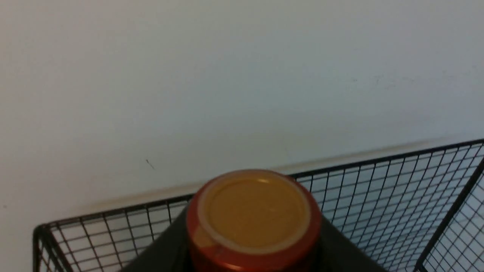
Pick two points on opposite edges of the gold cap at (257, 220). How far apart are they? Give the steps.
True size ≈ 3.4 cm
Opposite edges: (186, 220), (321, 220)
Apparent size = 321 - 186 = 135 px
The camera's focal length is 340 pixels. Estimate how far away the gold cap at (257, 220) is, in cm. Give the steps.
Distance from the camera = focal length × true size / apparent size = 340 × 3.4 / 135 = 8.6 cm
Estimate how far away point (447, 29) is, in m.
0.272
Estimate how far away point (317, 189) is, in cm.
33.7
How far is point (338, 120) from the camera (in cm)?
30.0
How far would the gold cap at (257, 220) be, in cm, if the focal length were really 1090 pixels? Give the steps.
Distance from the camera = focal length × true size / apparent size = 1090 × 3.4 / 135 = 27.5 cm
